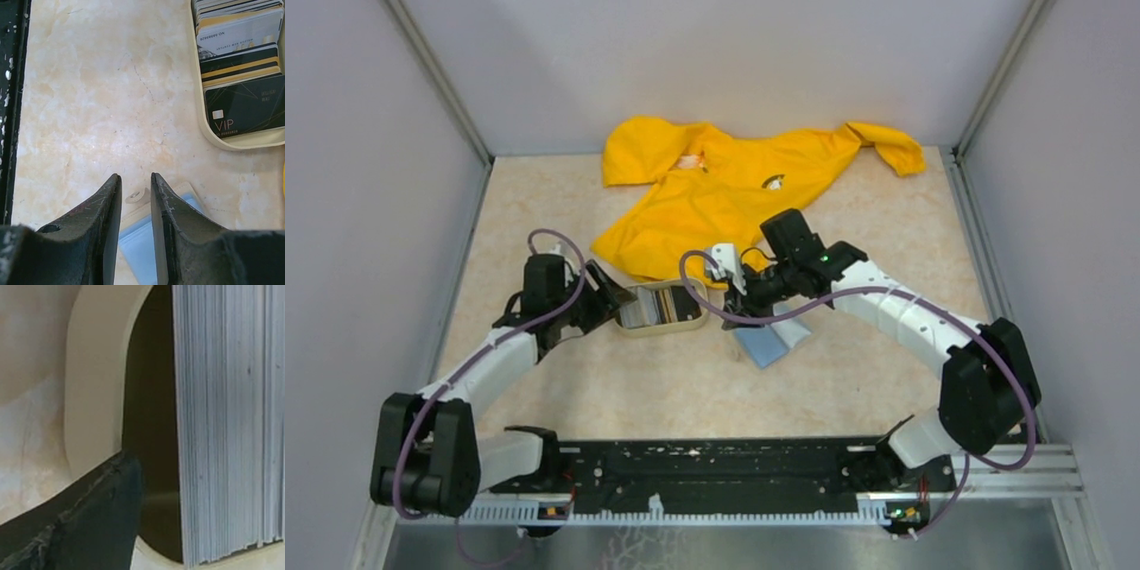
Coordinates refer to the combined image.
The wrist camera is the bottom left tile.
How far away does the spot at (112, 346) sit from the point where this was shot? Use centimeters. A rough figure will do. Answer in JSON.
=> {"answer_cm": 15}
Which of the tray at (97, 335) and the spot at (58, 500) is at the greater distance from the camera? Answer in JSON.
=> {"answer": "tray at (97, 335)"}
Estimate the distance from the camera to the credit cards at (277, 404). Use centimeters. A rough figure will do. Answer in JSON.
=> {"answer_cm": 18}
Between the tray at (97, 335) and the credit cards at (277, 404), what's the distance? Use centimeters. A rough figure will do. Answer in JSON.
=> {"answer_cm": 6}
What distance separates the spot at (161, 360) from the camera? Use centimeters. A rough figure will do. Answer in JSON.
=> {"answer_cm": 17}
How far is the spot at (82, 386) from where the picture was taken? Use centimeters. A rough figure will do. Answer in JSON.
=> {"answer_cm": 17}
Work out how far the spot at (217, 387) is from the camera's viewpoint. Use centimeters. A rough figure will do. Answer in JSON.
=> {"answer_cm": 17}
